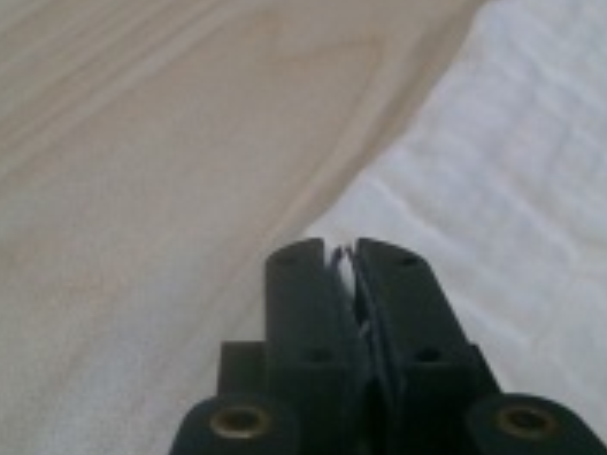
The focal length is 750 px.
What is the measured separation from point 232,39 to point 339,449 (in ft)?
0.33

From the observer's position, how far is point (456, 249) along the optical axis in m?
0.14

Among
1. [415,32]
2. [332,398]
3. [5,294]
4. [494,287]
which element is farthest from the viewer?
[415,32]

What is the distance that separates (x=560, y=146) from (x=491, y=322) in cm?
5.1

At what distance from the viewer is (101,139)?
13.3cm

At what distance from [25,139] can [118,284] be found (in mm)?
33

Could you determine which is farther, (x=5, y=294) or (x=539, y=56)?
(x=539, y=56)

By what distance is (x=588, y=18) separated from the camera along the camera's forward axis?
182mm

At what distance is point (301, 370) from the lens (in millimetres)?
76

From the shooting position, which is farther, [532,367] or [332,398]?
[532,367]

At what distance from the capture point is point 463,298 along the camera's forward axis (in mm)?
122

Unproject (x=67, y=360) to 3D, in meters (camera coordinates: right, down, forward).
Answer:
(-0.036, 0.020, 0.110)

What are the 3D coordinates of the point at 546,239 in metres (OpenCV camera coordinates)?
(0.046, 0.002, 0.145)

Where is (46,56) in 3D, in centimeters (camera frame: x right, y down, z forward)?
(-4.9, -3.2, 14.0)

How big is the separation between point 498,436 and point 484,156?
0.09 metres

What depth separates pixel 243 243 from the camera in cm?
12.9

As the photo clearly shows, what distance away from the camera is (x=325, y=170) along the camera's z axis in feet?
0.46

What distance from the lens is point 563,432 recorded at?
6.9 centimetres

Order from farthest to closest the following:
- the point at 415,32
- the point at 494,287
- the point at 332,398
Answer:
the point at 415,32
the point at 494,287
the point at 332,398

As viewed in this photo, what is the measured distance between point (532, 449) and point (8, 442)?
0.235 feet

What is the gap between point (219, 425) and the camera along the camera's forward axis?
70mm

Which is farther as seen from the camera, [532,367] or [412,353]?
[532,367]
